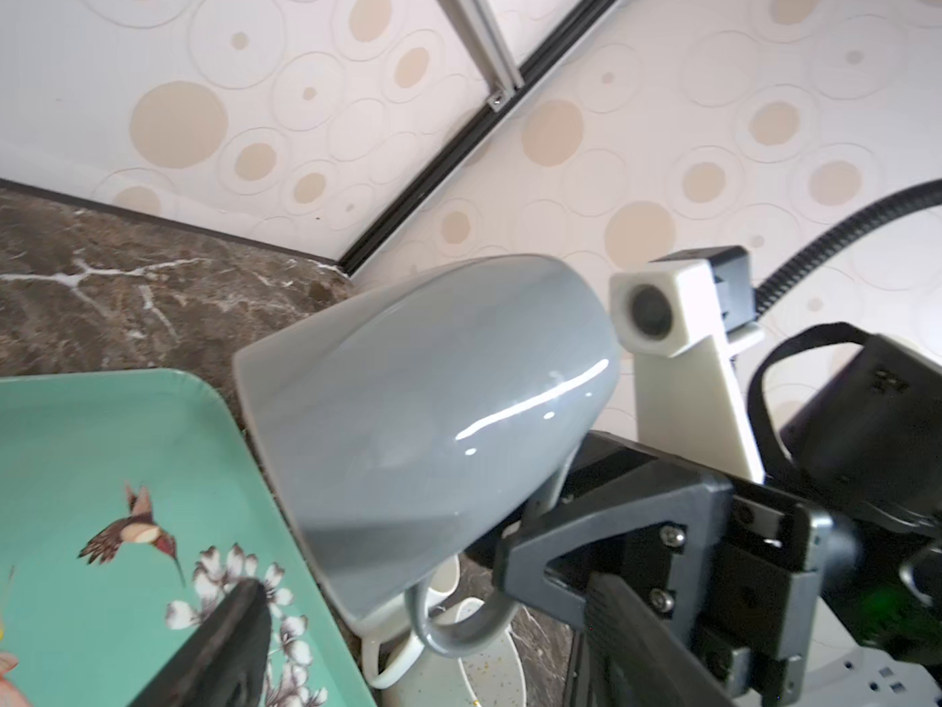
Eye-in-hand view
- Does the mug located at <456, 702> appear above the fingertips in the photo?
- No.
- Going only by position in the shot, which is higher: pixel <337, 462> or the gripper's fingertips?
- Pixel <337, 462>.
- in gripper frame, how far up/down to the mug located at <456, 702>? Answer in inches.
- Down by 11.3 inches.
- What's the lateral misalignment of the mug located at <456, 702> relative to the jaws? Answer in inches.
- Right by 0.9 inches.
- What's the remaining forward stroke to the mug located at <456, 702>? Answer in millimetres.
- ~125 millimetres.
